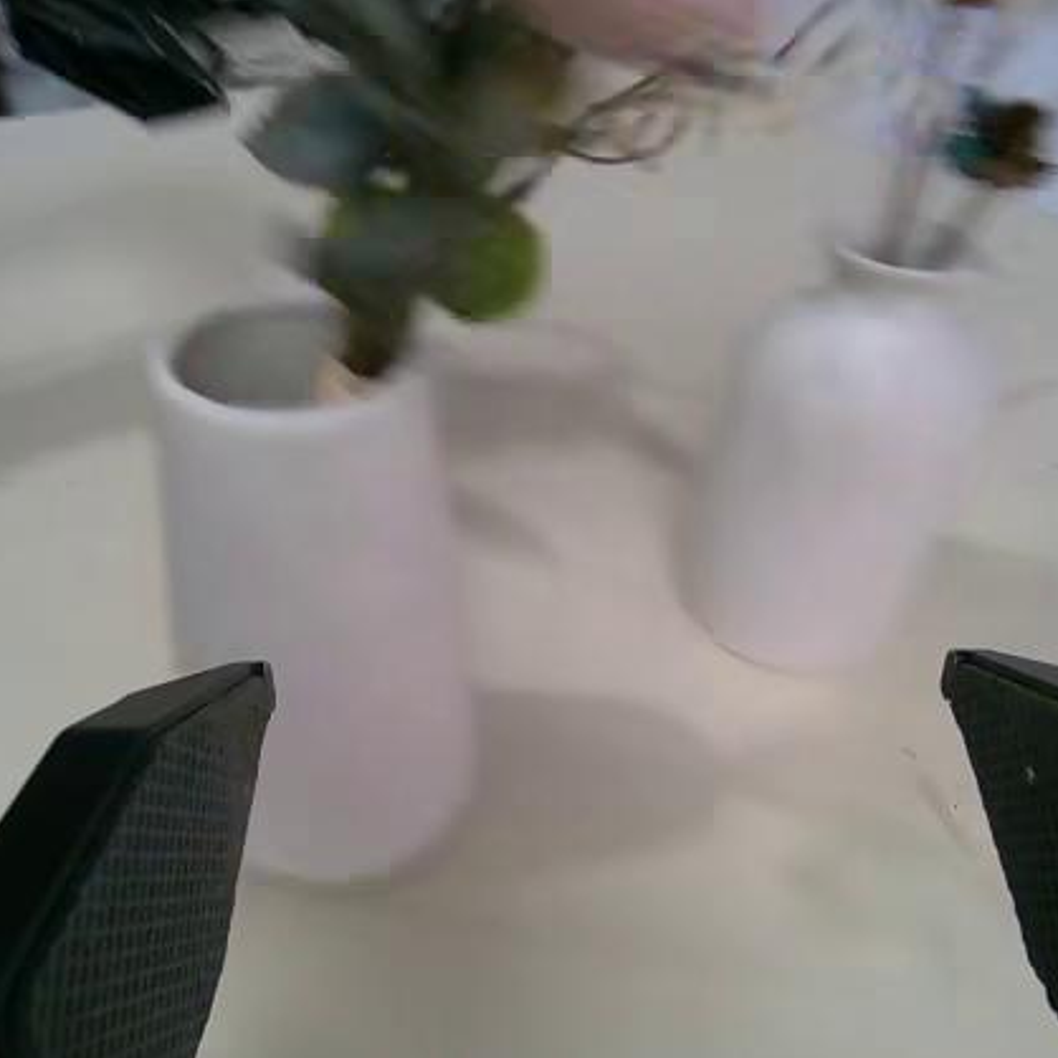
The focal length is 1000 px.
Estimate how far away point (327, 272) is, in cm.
17.4
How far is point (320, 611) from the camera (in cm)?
19.9
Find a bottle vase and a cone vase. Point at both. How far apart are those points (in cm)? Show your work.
Bottle vase: at (836, 479), depth ≈ 27.5 cm
Cone vase: at (312, 578), depth ≈ 19.4 cm
Gap in the image plane ≈ 12.9 cm
Depth gap = 27.5 − 19.4 = 8.1 cm
Distance = √(gap in the image plane² + depth gap²) = √(12.9² + 8.1²) = 15.2 cm
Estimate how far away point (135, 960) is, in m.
0.069
